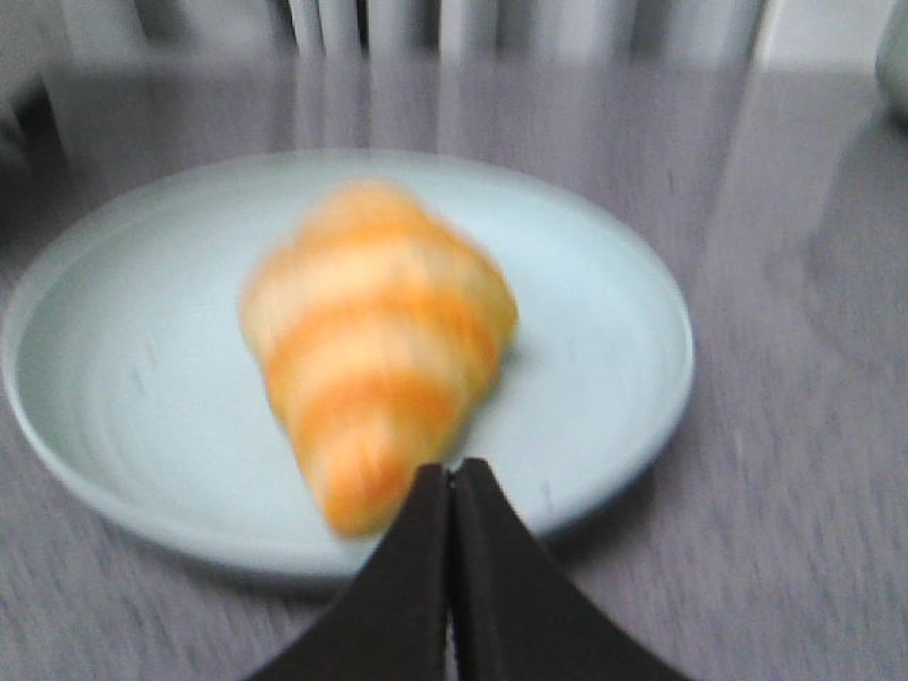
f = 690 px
camera frame is x right, y up, z backward. where is the bread, in cm? Answer: (-2.2, 0.2, -18.9)
